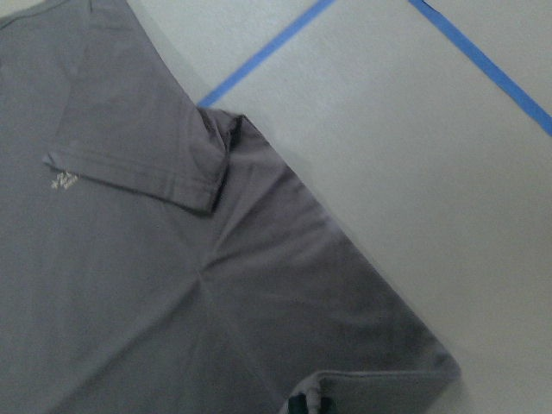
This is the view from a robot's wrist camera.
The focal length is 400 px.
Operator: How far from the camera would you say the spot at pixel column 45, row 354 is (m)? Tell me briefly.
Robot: Roughly 0.353 m from the viewpoint.
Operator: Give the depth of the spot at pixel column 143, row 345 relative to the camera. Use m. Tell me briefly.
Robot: That's 0.329 m.
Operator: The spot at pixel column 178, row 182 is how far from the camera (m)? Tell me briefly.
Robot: 0.342 m, roughly.
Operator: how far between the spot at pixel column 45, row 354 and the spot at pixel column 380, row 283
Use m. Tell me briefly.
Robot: roughly 0.298 m
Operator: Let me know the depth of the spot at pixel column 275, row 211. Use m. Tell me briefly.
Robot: Its depth is about 0.316 m.
